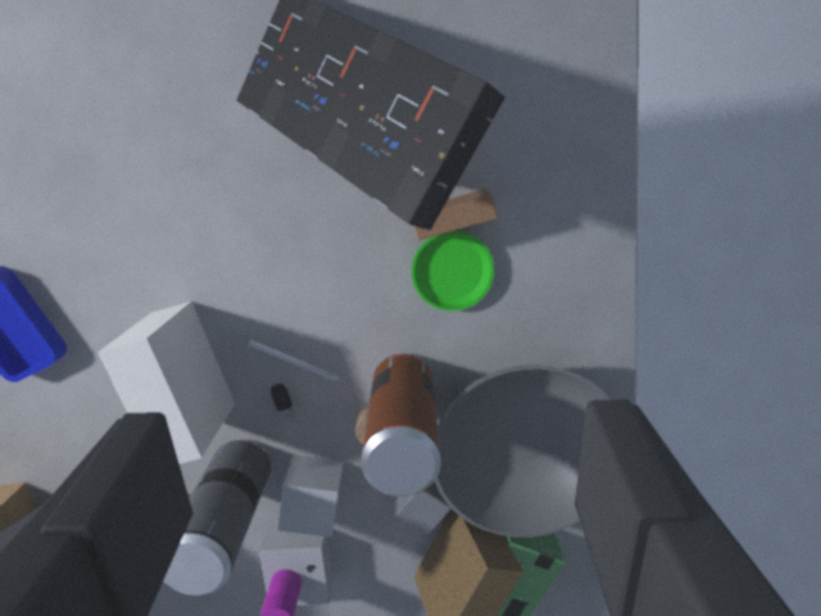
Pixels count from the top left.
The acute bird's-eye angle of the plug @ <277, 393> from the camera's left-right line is 75 degrees.
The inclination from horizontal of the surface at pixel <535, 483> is 39 degrees.
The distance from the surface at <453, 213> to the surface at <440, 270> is 0.068 m.
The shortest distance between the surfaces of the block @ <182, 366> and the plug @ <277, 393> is 0.037 m.
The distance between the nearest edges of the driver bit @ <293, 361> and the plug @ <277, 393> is 0.020 m.
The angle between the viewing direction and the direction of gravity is 18 degrees.
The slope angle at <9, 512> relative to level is 90 degrees.
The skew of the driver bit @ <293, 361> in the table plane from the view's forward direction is 65 degrees.
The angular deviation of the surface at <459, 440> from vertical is 50 degrees.
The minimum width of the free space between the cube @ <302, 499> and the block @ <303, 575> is 0.026 m.
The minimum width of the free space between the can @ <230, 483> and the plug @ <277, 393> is 0.037 m.
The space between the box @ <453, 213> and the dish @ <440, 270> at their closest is 0.005 m.
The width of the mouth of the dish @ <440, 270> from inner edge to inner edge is 0.062 m.
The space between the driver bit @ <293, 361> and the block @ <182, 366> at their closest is 0.032 m.
